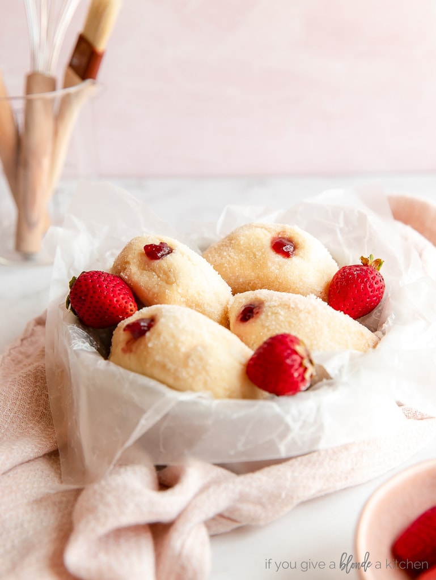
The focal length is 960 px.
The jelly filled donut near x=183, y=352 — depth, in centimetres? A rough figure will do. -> ~47 cm
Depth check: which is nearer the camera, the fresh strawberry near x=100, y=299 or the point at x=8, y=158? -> The fresh strawberry near x=100, y=299
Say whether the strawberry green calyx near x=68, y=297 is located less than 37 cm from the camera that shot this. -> No
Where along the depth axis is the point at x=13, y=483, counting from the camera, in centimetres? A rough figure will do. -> ~49 cm
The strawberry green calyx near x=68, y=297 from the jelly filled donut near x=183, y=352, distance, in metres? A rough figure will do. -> ~0.10 m
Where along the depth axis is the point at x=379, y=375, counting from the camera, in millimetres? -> ~475 mm
